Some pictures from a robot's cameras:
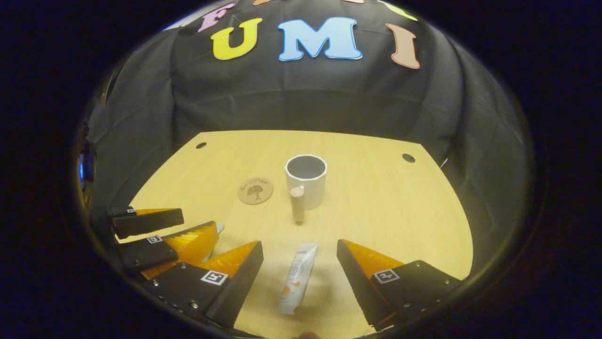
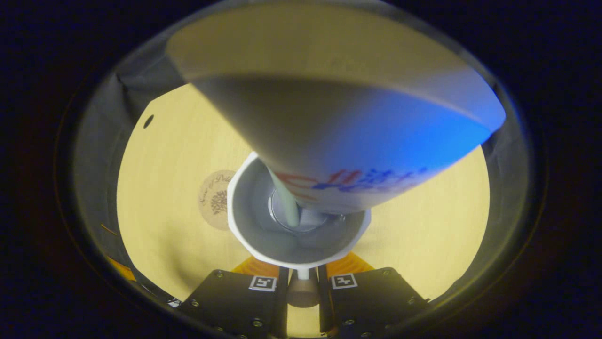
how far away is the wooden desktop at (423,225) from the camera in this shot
6.5 in
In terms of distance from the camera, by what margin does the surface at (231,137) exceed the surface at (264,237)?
5.0 in
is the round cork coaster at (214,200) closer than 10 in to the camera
yes
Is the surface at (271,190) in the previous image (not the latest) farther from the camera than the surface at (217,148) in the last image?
yes
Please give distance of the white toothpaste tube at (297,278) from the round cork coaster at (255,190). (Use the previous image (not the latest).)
9.9 in
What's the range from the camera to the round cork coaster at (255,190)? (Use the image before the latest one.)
14.3 in
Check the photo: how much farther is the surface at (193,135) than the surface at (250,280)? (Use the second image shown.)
6.6 in
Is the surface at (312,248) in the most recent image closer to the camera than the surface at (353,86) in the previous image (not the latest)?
yes
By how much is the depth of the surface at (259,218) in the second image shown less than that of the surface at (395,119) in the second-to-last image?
18.1 in
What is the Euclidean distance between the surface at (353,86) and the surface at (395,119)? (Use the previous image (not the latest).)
10.1 in
